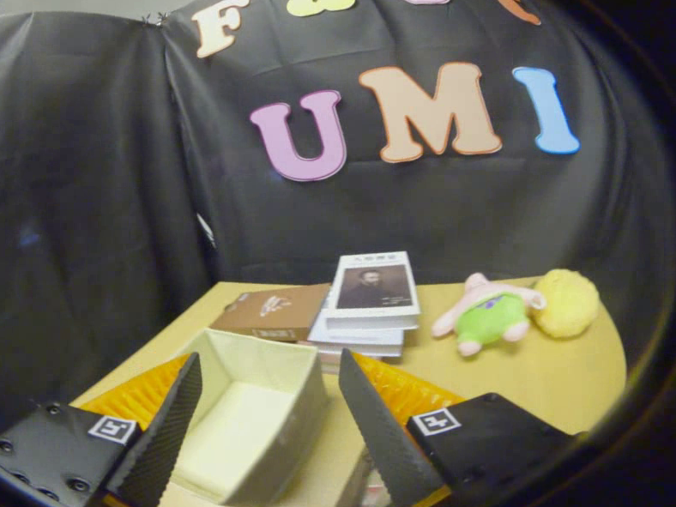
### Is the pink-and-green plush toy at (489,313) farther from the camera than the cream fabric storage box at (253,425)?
Yep

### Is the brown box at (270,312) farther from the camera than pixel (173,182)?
Nope

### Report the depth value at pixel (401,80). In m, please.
0.633m

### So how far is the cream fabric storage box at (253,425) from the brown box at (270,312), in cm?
28.5cm

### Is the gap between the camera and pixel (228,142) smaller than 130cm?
Yep

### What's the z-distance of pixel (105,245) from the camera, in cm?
59.3cm

